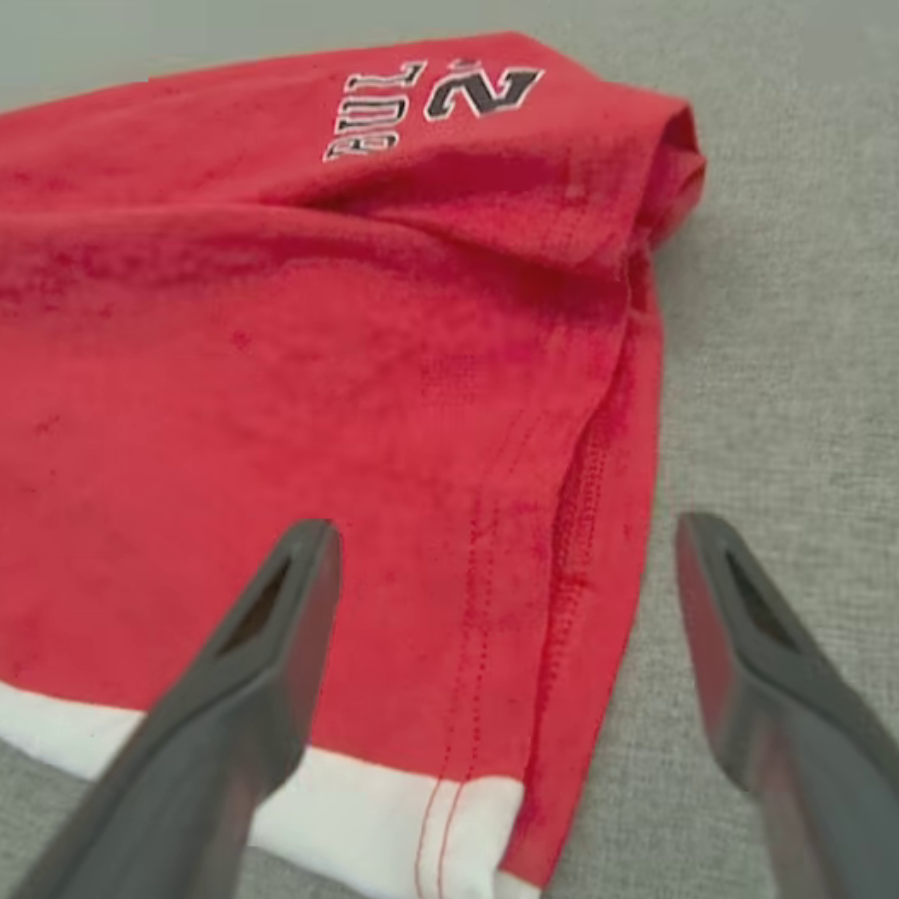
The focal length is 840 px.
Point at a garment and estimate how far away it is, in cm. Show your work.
Location: (214, 304)
Endpoints: (43, 759), (333, 54)
Size in pixels = √((333 − 43)² + (759 − 54)²) = 762 px
Physical size ≈ 20.7 cm
Distance = focal length × physical size ÷ size in pixels = 840 × 20.7 ÷ 762 = 22.8 cm
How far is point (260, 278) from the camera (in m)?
0.218
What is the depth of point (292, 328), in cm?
21.5
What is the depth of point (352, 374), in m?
0.211
